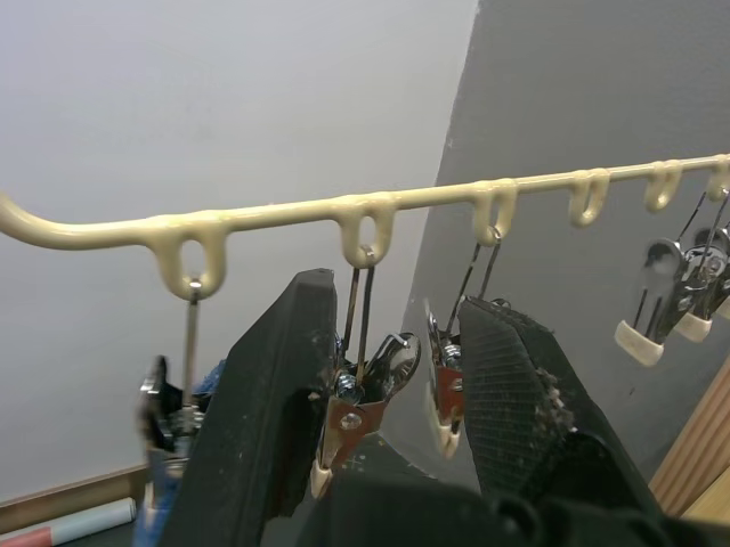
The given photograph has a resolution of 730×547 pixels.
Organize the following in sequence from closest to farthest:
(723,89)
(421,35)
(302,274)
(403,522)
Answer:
1. (403,522)
2. (302,274)
3. (723,89)
4. (421,35)

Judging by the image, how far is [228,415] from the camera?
61mm

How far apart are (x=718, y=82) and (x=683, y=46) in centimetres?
6.7

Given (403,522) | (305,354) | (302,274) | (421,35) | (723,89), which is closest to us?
(403,522)

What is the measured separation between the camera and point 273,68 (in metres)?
0.711

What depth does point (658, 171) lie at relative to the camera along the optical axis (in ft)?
0.599

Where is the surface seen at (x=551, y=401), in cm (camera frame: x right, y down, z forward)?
(2.7, 1.8, 6.6)

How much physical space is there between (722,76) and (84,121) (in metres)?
0.856

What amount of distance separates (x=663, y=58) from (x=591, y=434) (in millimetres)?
751

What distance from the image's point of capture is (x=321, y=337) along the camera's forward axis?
75mm

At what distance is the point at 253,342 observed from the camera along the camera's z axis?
2.96 inches

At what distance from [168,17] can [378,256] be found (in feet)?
2.227

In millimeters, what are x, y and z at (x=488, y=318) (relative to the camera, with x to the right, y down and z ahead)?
(25, 8, 89)

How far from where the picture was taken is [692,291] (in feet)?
0.536

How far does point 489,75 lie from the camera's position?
841mm

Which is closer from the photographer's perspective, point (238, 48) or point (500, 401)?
point (500, 401)

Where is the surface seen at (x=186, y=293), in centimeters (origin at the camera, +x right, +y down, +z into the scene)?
(-3.6, 0.3, 9.1)

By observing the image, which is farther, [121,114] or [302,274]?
[121,114]

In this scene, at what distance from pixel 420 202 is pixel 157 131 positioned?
0.673 m

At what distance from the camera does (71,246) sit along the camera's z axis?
87 millimetres

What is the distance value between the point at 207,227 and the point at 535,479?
2.75 inches

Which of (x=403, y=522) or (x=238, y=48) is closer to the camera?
(x=403, y=522)

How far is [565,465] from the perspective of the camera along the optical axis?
6.3cm
